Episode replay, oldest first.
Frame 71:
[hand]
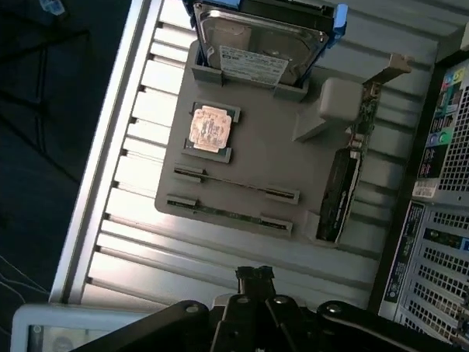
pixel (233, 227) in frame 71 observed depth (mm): 361
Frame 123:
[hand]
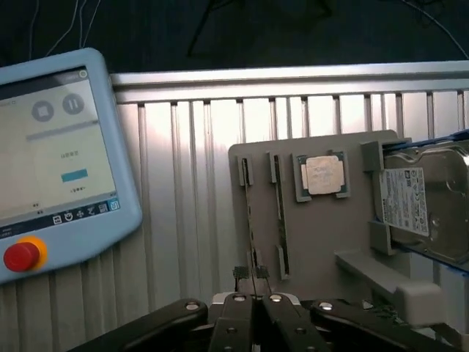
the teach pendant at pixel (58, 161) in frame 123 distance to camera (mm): 315
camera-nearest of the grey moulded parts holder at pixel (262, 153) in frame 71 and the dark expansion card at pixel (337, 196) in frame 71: dark expansion card
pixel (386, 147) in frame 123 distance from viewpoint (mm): 319
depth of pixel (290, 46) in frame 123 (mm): 1195
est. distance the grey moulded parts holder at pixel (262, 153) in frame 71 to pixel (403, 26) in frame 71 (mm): 235
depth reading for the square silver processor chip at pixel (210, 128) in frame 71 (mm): 346
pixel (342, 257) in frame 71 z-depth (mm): 366
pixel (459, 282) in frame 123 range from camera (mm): 360
